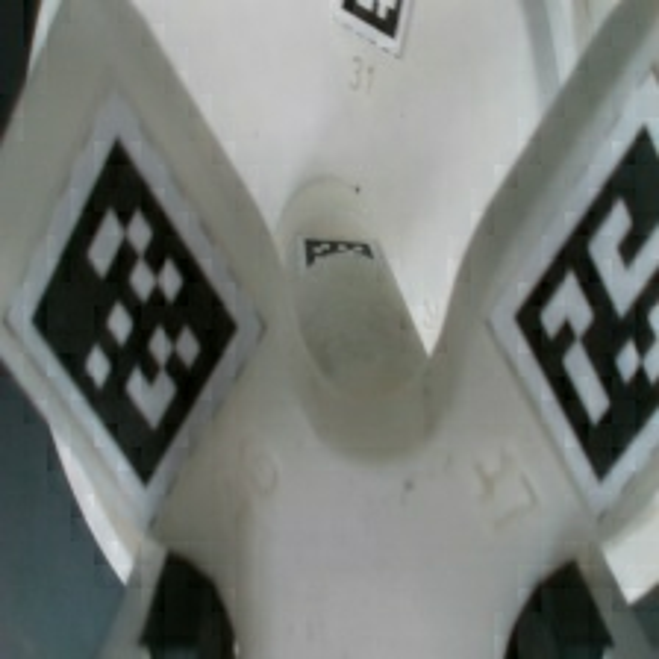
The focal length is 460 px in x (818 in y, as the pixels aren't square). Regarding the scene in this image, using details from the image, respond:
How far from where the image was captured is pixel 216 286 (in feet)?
0.20

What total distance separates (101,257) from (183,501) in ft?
0.07

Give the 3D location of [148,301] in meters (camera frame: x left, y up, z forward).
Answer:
(0.024, 0.002, 0.061)

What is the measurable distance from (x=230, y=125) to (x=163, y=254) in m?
0.11

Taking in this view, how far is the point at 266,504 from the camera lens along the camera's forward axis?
6.8 centimetres

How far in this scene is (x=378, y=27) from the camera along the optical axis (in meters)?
0.16

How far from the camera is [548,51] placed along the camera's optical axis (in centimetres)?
16.7

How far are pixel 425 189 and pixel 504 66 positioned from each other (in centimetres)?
3.7

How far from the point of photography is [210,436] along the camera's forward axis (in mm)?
66

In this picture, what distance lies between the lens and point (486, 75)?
168mm

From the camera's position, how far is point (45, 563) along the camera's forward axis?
7.65 inches

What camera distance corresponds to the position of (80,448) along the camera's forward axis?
6.6 cm

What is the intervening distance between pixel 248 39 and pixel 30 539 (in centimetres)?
14.5

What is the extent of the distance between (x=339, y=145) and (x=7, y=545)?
0.537 feet

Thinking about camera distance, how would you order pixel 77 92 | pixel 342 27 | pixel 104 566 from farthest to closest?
1. pixel 104 566
2. pixel 342 27
3. pixel 77 92

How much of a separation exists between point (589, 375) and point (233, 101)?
13.0 cm

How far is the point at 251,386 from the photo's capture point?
0.211 feet

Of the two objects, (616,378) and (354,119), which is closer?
(616,378)

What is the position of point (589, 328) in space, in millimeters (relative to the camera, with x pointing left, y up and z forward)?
(-33, 0, 61)

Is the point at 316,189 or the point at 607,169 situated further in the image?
the point at 316,189

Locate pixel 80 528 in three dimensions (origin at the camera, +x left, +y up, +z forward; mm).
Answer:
(105, -47, 193)

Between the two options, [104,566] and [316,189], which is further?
[104,566]

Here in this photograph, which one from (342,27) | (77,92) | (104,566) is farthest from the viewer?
(104,566)
